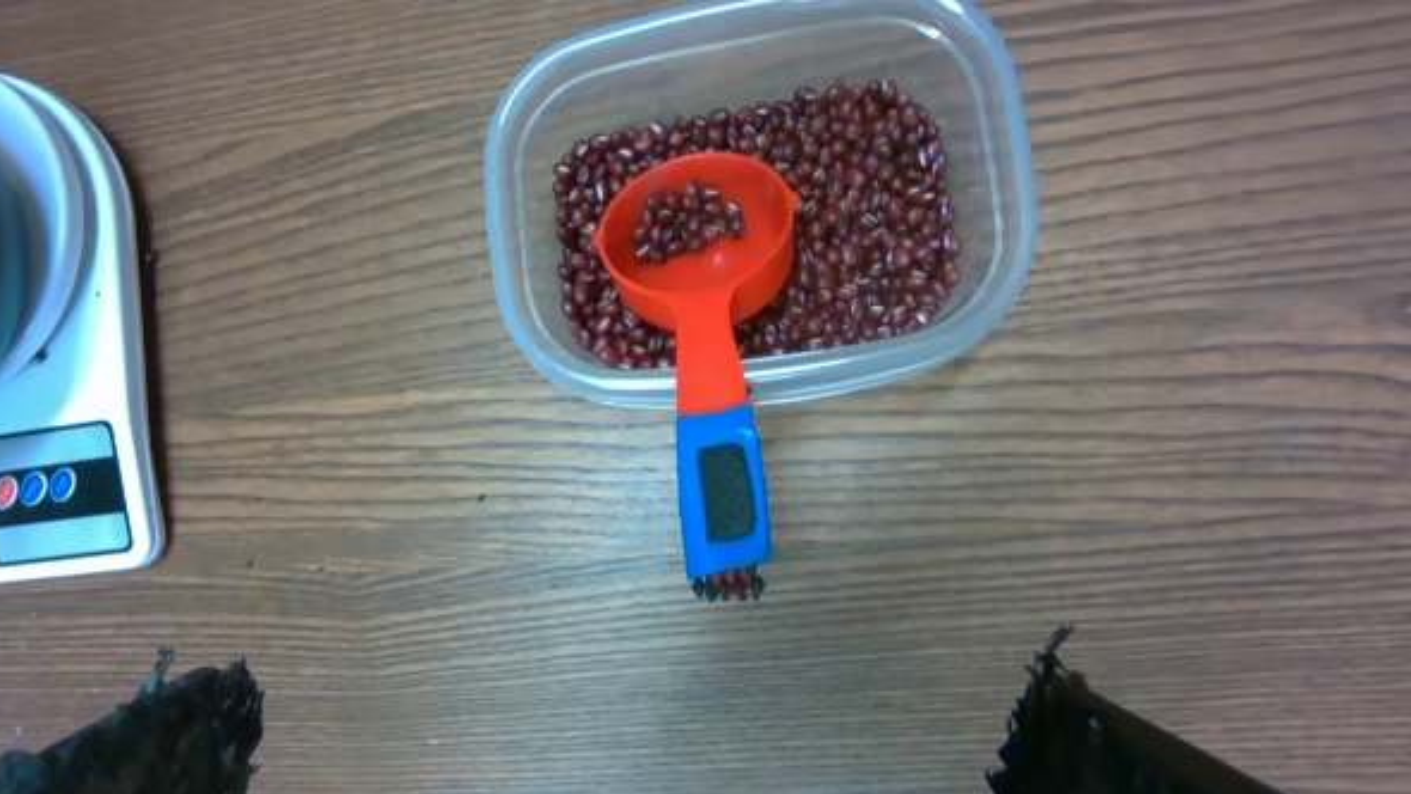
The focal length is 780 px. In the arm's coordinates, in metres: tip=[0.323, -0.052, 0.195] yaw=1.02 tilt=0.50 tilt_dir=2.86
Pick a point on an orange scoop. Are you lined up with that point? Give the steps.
Orange scoop: pixel (699, 297)
Going straight down, the gripper lands at: (701, 584)
Offset right in the image ~ -0.003 m
Offset up in the image ~ 0.080 m
Image right, in the arm's axes = (cos(yaw), sin(yaw)) = (cos(1.02), sin(1.02)) = (0.523, 0.852)
Image up, in the arm's axes = (-sin(yaw), cos(yaw)) = (-0.852, 0.523)
Move = offset right * image right + offset up * image up = -0.003 * (0.523, 0.852) + 0.080 * (-0.852, 0.523) = (-0.070, 0.039) m
Goal = tip + move = (0.323, -0.052) + (-0.070, 0.039) = (0.253, -0.013) m
Length of the move = sqrt((-0.070)**2 + 0.039**2) = 0.080 m
Lined up (within 0.02 m)? 0.080 >= 0.02, so no
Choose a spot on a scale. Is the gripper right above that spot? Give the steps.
Scale: pixel (22, 486)
Going straight down, the gripper lands at: (701, 584)
Offset right in the image ~ -0.293 m
Offset up in the image ~ 0.018 m
Image right, in the arm's axes = (cos(yaw), sin(yaw)) = (cos(1.02), sin(1.02)) = (0.523, 0.852)
Image up, in the arm's axes = (-sin(yaw), cos(yaw)) = (-0.852, 0.523)
Move = offset right * image right + offset up * image up = -0.293 * (0.523, 0.852) + 0.018 * (-0.852, 0.523) = (-0.169, -0.240) m
Goal = tip + move = (0.323, -0.052) + (-0.169, -0.240) = (0.154, -0.292) m
Length of the move = sqrt((-0.169)**2 + (-0.240)**2) = 0.294 m
Lined up (within 0.02 m)? 0.294 >= 0.02, so no
